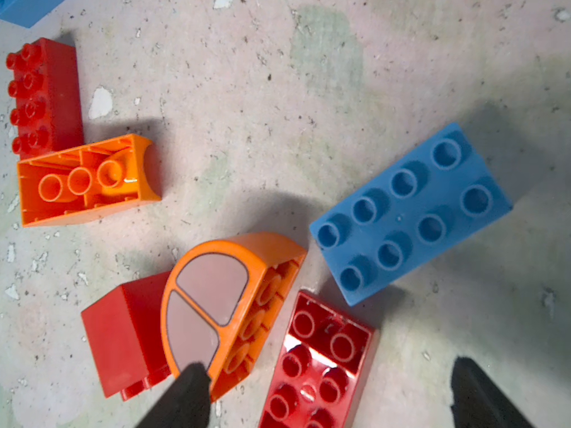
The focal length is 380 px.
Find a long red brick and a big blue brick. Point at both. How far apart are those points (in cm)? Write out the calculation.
Long red brick: pixel (45, 98), depth ≈ 21.7 cm
Big blue brick: pixel (409, 208), depth ≈ 12.6 cm
Gap across the image ≈ 19.5 cm
Depth gap = 21.7 - 12.6 = 9.1 cm
Distance = √(gap across the image² + depth gap²) = √(19.5² + 9.1²) = 21.5 cm
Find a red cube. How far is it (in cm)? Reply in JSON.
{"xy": [122, 347], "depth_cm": 16.6}
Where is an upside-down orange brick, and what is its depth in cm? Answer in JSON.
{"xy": [86, 180], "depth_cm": 19.6}
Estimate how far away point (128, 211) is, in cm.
21.2
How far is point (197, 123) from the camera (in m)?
0.192
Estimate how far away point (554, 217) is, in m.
0.125
